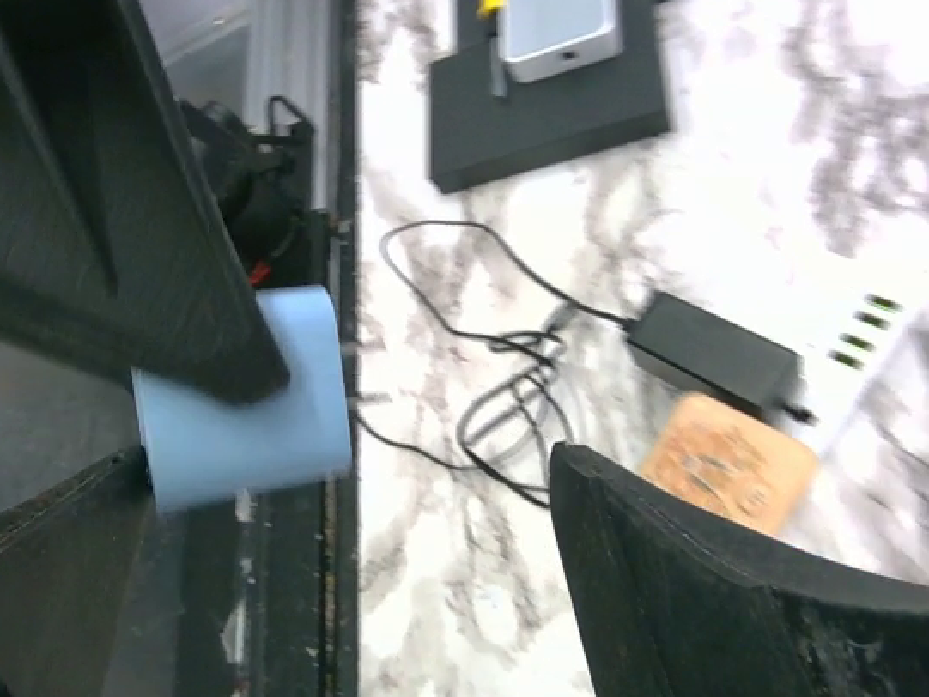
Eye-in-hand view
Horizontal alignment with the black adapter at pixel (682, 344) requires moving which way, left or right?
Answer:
right
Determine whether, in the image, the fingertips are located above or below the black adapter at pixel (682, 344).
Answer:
below
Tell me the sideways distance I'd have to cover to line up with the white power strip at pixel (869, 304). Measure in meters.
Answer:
0.233 to the right
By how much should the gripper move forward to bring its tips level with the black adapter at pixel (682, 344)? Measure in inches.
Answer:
4.9
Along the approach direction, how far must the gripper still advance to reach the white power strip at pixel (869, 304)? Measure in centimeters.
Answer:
14.3
